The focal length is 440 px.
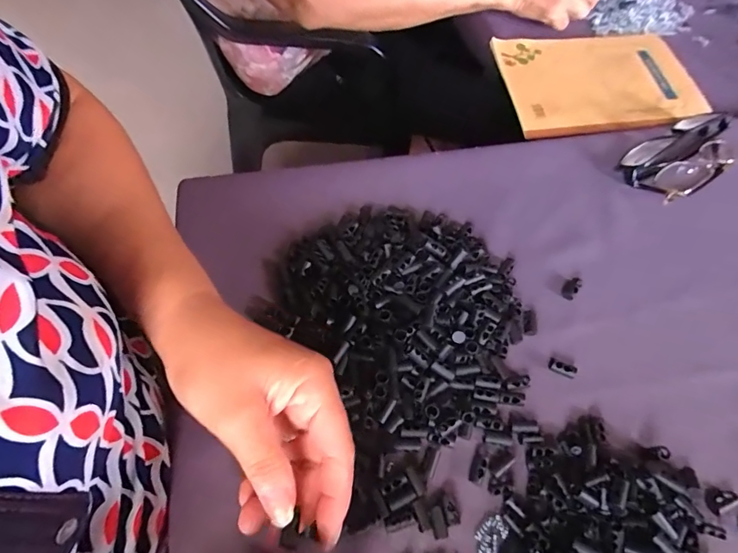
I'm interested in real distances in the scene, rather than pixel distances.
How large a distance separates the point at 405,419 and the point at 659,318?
0.225 metres

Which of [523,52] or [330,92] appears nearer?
[523,52]

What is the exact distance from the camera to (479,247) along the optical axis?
352 millimetres

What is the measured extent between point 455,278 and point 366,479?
154 millimetres

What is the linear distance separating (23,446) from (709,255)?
48.6cm

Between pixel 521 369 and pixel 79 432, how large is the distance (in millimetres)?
273

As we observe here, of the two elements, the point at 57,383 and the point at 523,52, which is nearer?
the point at 57,383

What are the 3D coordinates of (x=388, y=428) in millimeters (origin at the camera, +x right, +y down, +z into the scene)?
(13, 102, 292)

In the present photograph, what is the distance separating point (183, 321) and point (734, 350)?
40.1 cm

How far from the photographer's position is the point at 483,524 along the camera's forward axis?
27.3cm

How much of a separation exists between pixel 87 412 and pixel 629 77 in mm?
584

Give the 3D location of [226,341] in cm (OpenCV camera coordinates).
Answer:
(-7.3, 3.3, 22.3)

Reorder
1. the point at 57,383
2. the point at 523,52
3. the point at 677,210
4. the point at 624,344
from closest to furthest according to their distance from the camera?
1. the point at 57,383
2. the point at 624,344
3. the point at 677,210
4. the point at 523,52

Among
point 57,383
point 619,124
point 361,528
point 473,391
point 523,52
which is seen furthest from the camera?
point 523,52

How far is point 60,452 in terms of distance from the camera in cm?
18.2

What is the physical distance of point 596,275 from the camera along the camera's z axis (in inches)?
14.34

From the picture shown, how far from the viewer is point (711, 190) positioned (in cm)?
41.4

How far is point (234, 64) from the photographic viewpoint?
704 millimetres

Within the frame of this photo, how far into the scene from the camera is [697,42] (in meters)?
0.546

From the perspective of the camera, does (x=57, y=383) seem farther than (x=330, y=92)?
No

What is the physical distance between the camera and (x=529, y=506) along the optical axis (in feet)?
0.913

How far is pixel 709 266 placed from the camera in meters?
0.376

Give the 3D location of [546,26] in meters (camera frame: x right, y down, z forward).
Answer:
(0.216, -0.304, 0.533)
